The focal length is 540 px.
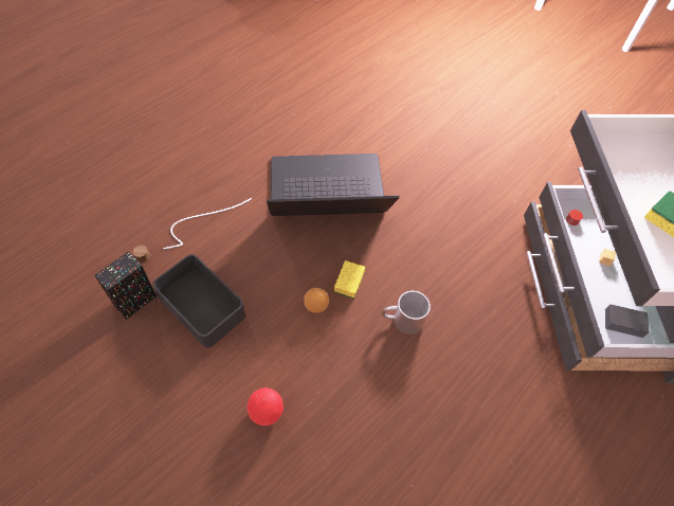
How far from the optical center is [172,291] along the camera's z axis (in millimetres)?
1438

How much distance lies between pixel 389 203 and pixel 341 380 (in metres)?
0.487

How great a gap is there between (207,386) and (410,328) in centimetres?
52.0

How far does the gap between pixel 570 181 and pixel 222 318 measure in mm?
1139

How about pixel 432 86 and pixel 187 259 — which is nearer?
pixel 187 259

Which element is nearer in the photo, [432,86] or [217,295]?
[217,295]

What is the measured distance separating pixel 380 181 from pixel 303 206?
316 millimetres

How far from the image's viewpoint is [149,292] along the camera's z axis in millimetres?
1394

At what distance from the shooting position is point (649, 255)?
1134mm

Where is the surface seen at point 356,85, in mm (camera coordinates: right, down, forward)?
(67, -603, 1923)

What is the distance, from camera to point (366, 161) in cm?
170.9

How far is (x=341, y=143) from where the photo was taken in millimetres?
1764

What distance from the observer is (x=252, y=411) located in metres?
1.216

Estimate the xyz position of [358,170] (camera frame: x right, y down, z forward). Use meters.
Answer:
(0.065, -0.257, 1.686)

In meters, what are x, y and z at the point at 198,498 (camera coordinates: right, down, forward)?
(-0.302, 0.531, 1.173)

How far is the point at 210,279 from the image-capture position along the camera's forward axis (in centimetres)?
146.1

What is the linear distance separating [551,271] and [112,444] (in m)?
1.156

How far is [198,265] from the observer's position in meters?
1.453

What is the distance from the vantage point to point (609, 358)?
4.519ft

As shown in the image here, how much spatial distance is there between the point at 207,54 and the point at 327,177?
76.2cm
